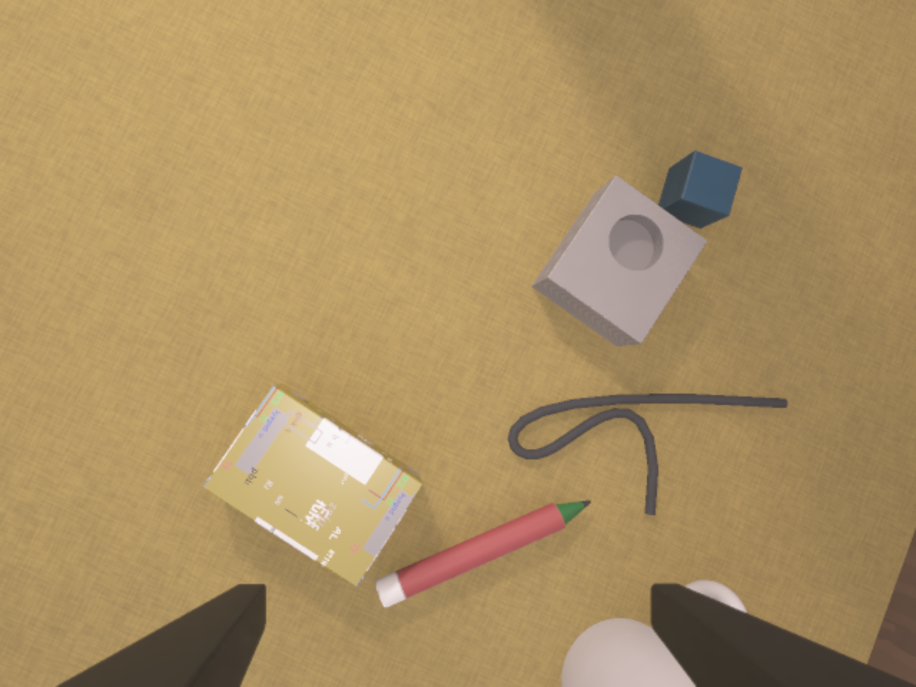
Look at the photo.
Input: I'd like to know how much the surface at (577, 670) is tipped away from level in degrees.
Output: 83
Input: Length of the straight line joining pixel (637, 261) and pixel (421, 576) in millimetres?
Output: 239
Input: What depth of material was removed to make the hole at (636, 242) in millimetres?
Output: 12
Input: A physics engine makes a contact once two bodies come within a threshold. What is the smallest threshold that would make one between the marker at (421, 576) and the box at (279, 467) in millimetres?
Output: 13
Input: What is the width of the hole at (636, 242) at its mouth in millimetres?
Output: 35
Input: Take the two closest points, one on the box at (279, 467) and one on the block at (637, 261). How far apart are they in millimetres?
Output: 144
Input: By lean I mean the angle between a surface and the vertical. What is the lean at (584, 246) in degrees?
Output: 90
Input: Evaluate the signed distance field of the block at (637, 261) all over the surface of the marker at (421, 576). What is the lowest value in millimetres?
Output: 103
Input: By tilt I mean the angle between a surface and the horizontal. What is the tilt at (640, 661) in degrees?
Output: 88
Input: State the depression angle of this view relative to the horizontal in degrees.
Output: 80
